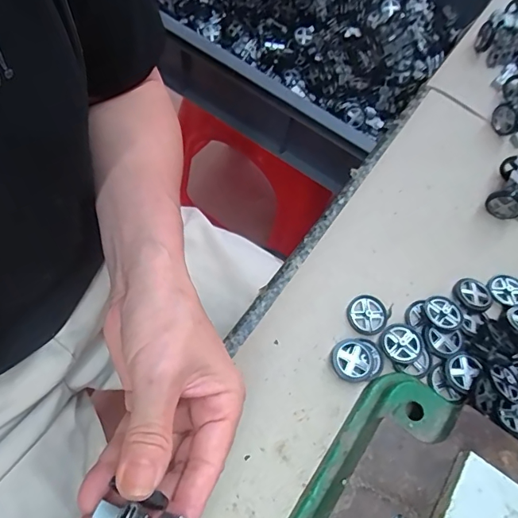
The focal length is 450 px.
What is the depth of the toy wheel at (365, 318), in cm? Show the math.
Opposite edges: (346, 315), (388, 315)
Physical size ≈ 3.0 cm
Size in the image = 388 - 346 = 42 px
Distance from the camera = focal length × physical size / size in the image = 450 × 3.0 / 42 = 32.1 cm
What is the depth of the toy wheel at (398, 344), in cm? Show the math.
Opposite edges: (379, 344), (422, 344)
Physical size ≈ 2.9 cm
Size in the image = 422 - 379 = 43 px
Distance from the camera = focal length × physical size / size in the image = 450 × 2.9 / 43 = 30.3 cm
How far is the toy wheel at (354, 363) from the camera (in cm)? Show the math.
Opposite edges: (351, 338), (351, 382)
Physical size ≈ 2.9 cm
Size in the image = 382 - 338 = 44 px
Distance from the camera = focal length × physical size / size in the image = 450 × 2.9 / 44 = 29.7 cm
